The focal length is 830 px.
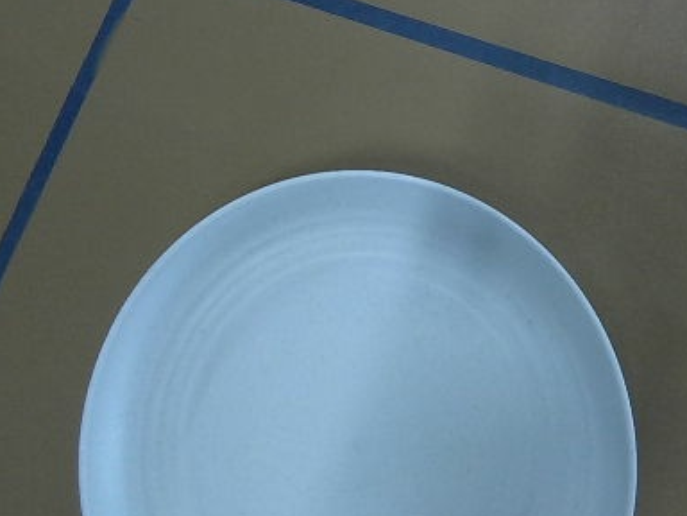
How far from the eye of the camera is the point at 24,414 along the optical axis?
1.344 ft

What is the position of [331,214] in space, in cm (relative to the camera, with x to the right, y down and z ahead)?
(-0.5, -1.9, 36.6)

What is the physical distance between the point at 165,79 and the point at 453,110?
0.473 feet

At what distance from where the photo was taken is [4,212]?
16.80 inches

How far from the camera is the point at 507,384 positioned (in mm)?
350

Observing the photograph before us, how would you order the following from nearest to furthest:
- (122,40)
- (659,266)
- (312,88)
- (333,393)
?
(659,266) → (333,393) → (312,88) → (122,40)

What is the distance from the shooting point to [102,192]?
41.4 centimetres

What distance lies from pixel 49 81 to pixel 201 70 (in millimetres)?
81

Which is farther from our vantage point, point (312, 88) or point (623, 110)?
point (312, 88)

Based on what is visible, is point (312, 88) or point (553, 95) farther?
point (312, 88)

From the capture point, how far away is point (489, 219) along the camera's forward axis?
13.43 inches

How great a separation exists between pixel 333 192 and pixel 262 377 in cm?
8.8

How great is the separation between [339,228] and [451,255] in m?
0.05

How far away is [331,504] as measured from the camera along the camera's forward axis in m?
0.36

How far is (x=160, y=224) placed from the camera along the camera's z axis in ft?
1.33

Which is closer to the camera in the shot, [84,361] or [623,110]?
[623,110]

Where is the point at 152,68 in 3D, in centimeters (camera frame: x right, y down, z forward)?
(-9.4, -9.4, 41.6)

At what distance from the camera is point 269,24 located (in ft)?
1.32

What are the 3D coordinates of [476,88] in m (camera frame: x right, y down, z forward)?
(0.061, -0.078, 0.373)

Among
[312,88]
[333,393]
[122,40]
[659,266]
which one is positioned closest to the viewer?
[659,266]

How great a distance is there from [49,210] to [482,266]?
215mm

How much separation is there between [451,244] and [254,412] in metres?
0.11

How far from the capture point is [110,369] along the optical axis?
0.38m
